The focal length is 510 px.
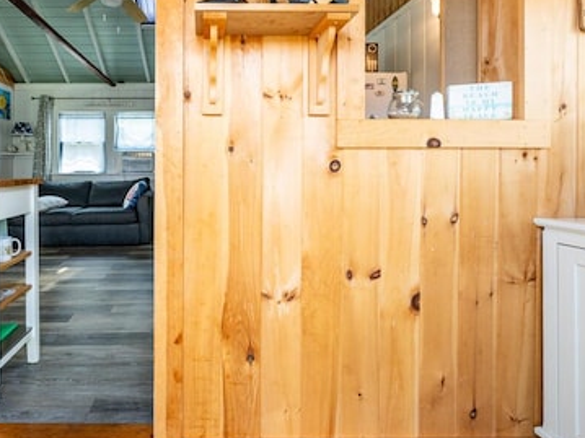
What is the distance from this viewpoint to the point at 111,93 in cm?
912

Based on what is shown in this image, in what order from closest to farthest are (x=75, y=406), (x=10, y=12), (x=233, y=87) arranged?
(x=233, y=87)
(x=75, y=406)
(x=10, y=12)

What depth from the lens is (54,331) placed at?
3234mm

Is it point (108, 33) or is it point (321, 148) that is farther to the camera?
point (108, 33)

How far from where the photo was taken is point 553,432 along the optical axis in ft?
6.50

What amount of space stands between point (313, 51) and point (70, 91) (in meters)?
8.53

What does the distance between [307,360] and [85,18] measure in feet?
23.9

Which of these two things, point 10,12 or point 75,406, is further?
point 10,12

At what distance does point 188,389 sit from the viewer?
1.88 metres

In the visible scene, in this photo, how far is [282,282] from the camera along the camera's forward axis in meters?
1.91

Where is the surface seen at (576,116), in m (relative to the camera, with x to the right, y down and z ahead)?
(1.02, -0.39, 2.04)

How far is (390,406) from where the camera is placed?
2.00 meters

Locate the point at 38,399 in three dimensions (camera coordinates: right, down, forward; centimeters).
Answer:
(-119, 85, 230)

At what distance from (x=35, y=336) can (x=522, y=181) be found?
252cm

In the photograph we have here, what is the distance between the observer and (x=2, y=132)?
8.52 m

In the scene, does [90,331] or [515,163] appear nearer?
[515,163]

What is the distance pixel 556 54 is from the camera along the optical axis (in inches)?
78.9

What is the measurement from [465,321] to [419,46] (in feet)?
10.6

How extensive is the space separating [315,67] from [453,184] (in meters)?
0.67

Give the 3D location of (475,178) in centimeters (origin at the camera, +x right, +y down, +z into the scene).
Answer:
(65, -16, 199)

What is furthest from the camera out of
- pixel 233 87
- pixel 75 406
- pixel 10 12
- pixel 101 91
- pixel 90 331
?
pixel 101 91

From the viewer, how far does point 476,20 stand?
2.44m

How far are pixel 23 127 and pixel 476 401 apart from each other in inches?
356
